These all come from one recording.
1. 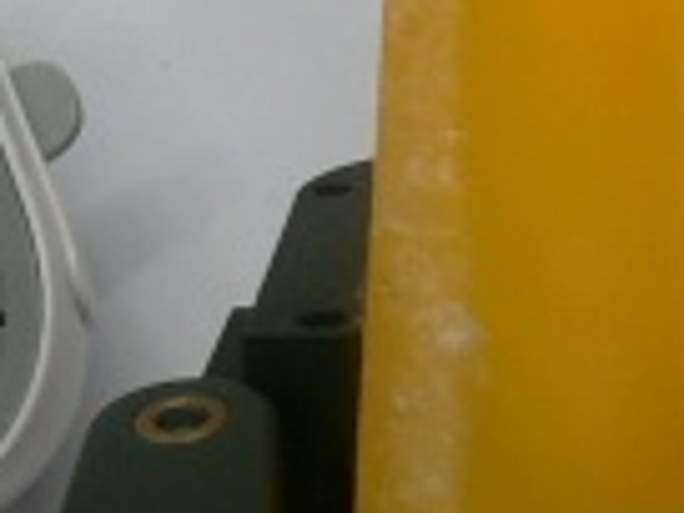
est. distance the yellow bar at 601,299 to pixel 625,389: 7 millimeters
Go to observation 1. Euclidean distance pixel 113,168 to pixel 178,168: 14 millimeters
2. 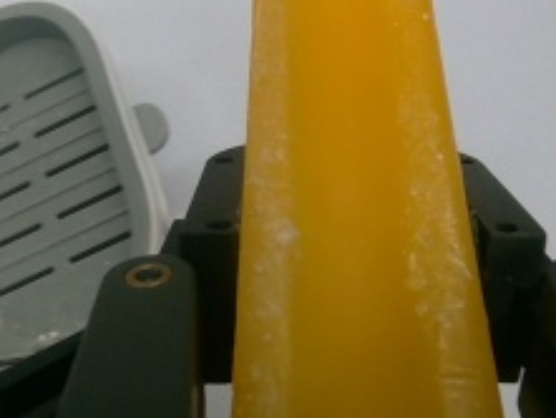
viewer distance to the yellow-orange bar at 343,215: 79 millimeters
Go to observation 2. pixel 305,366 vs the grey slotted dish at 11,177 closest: pixel 305,366
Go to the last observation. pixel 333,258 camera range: 76 millimeters
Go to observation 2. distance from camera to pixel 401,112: 87 millimeters
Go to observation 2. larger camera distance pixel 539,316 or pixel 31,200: pixel 31,200
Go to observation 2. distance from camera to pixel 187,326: 67 millimeters
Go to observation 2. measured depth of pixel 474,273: 75 millimeters
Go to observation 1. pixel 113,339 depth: 234 millimeters
